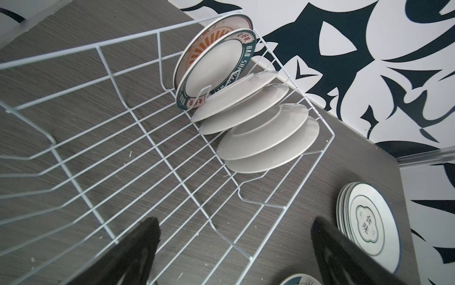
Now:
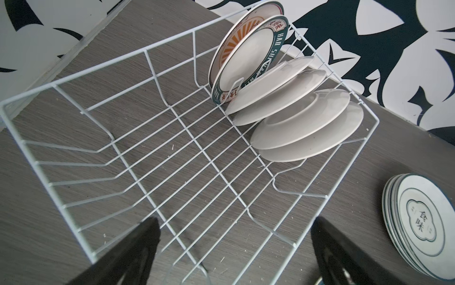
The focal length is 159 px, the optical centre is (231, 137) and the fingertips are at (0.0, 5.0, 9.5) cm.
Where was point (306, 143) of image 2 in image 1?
[267, 156]
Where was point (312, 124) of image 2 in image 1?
[275, 136]
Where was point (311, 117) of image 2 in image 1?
[274, 129]
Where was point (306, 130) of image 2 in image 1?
[269, 142]
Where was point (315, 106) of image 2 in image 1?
[278, 119]
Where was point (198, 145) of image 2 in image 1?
[160, 153]
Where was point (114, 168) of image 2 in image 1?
[53, 177]
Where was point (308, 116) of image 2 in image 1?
[272, 127]
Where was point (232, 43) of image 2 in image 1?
[199, 50]
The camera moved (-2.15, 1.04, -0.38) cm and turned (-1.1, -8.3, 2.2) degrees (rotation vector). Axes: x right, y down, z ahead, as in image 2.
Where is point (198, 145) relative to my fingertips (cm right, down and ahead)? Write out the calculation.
Same point in image 1: (160, 153)
Lens distortion: small, but non-square pixels can throw off triangulation
Estimated depth ≈ 31.4 cm
Right of the camera = (x − centre x) × depth / focal length = (198 − 231) × 31.4 / 159 = -6.5 cm
Down from the camera = (y − centre y) × depth / focal length = (145 − 137) × 31.4 / 159 = 1.6 cm
From the fingertips = (right, down, depth) − fingertips = (-6.5, 1.6, 31.4) − (0.0, 5.0, 9.5) = (-6.5, -3.4, 21.9) cm
Would closing now pinch that exact spot? no
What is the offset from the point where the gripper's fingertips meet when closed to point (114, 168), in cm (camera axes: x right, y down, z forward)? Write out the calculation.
Same point in image 1: (53, 177)
Lens distortion: small
With the camera's turn undone = (53, 177) rotated by (1.1, 8.3, -2.2) degrees = (100, 174)
Shift in x = 100 − 114 = -14 px
Pixels from centre = 100 − 231 = -131 px
Depth = (focal length × move right − pixels from centre × move ahead) / shift = (159 × (-2.15) − (-131) × (-0.38)) / (-14) = (-341.85 − 49.78) / (-14) = -391.63 / (-14) = 28.0 cm
Right of the camera ≈ -20.7 cm
Down from the camera ≈ 5.1 cm
From the fingertips = (right, down, depth) − fingertips = (-20.7, 5.1, 28.0) − (0.0, 5.0, 9.5) = (-20.7, 0.1, 18.5) cm
Would closing now pinch that exact spot? no
